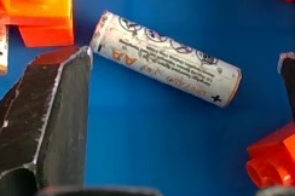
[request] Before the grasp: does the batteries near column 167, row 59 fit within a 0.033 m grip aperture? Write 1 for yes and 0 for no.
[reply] 1
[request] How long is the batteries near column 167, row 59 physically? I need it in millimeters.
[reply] 47
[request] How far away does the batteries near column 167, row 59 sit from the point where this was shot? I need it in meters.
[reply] 0.147
